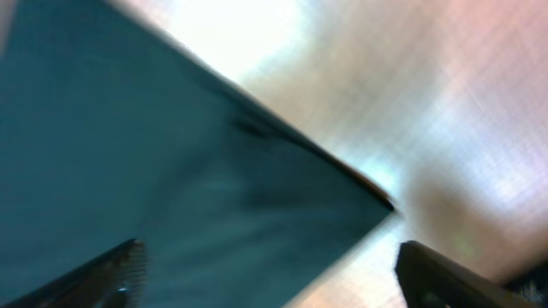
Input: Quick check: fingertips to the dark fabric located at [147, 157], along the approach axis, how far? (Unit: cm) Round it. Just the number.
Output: 11
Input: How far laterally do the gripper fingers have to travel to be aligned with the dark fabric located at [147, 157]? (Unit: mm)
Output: 92 left
